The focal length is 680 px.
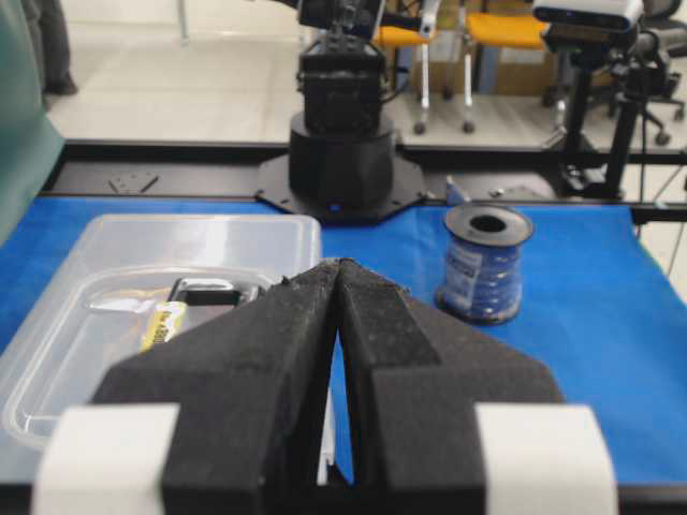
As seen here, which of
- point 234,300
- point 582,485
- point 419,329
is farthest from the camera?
point 234,300

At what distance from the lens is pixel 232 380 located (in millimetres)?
91

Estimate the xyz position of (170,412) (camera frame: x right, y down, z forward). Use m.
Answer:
(-0.021, 0.021, 0.088)

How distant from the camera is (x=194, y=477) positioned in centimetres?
7.8

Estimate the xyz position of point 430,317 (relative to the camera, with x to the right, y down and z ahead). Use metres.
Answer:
(0.017, 0.011, 0.120)

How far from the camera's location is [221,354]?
0.100 meters

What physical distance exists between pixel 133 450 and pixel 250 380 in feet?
0.057

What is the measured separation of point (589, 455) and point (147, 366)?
0.058 meters

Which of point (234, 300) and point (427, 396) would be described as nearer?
point (427, 396)

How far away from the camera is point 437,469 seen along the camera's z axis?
8.0cm

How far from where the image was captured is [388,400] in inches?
3.50

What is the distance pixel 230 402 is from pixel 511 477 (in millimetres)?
36

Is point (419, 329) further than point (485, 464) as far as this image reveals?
Yes

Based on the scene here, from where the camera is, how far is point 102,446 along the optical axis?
81 mm

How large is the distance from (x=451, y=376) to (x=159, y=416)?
0.039 m

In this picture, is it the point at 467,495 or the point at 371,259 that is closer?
the point at 467,495

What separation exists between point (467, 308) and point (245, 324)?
1.654 feet

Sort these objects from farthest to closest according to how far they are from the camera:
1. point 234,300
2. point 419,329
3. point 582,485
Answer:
point 234,300 > point 419,329 > point 582,485

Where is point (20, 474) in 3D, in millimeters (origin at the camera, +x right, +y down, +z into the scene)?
(-190, 135, 415)

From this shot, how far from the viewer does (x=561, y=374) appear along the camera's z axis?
0.543m

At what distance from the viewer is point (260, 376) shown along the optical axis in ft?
0.301

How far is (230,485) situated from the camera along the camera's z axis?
7.7 centimetres

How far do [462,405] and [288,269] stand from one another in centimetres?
54.2
